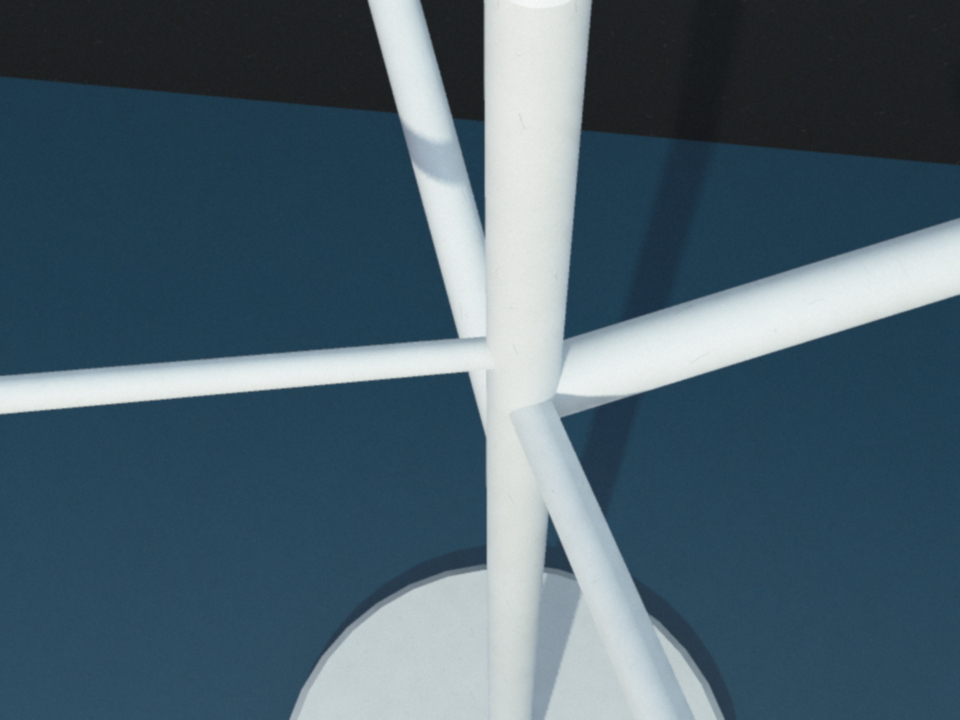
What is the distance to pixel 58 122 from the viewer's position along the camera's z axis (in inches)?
26.99

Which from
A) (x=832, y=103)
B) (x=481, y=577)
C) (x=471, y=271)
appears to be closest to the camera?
(x=471, y=271)

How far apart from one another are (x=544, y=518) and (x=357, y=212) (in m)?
0.346

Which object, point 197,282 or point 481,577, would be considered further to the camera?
point 197,282

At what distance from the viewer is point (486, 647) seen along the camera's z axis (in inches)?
22.82

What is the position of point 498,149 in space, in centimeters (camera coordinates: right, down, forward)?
(0.2, -2.6, 21.8)

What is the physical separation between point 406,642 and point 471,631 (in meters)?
0.022

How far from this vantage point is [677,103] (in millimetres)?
659

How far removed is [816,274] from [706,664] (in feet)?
1.063

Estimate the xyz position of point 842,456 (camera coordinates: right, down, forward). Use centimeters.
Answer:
(12.8, 3.4, 62.3)

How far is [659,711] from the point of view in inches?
9.18

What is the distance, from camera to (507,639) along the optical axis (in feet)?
1.316

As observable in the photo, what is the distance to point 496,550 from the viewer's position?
351 mm

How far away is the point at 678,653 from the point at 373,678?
0.328ft

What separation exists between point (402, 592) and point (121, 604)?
0.319 ft

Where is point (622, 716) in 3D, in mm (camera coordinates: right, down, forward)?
(46, 115, 570)

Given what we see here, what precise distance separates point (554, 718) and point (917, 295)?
311mm

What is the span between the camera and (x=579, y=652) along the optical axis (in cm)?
57.9

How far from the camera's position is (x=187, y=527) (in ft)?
2.012

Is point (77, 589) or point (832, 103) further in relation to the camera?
point (832, 103)

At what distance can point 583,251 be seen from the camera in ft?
2.164

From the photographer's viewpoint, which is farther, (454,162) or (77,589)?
(77,589)

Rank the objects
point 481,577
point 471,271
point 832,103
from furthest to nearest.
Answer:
1. point 832,103
2. point 481,577
3. point 471,271
